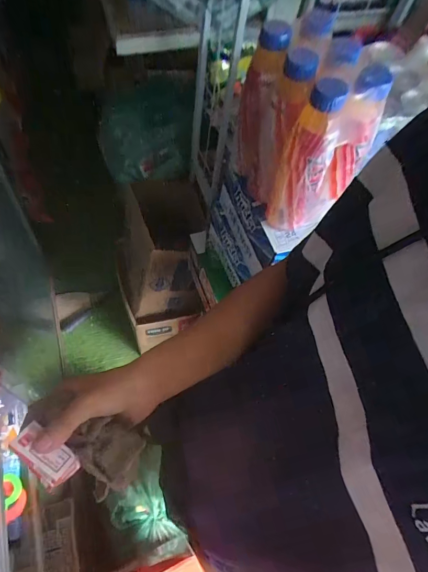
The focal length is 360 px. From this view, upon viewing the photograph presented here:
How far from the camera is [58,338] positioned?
1408 mm

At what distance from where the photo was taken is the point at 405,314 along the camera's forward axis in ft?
0.751

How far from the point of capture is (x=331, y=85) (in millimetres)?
467

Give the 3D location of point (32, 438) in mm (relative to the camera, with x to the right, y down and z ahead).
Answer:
(-155, 130, 283)

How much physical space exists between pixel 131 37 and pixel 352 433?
1008 mm

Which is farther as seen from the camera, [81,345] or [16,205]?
[81,345]

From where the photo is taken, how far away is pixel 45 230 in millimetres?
1269

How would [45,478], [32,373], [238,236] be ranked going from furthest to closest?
1. [32,373]
2. [238,236]
3. [45,478]

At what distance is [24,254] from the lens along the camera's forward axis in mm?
1307

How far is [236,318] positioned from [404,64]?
49.6 centimetres

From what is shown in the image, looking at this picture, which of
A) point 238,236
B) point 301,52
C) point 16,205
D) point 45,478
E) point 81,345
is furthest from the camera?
point 81,345

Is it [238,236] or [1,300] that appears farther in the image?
[1,300]

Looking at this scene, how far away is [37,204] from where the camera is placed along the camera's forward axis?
1.143 meters

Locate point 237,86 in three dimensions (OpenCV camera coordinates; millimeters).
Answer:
(49, -457, 902)

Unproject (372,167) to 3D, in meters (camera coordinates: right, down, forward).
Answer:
(0.131, -0.097, 0.325)

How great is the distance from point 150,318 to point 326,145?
913 mm

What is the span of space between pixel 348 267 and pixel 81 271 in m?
1.413

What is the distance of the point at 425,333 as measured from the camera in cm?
21.5

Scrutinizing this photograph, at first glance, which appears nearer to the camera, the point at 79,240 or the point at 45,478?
the point at 45,478

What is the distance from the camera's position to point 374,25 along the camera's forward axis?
3.524 ft

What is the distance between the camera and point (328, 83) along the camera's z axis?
469 millimetres

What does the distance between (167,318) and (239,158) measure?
748mm

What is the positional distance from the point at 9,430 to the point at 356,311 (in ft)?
2.721
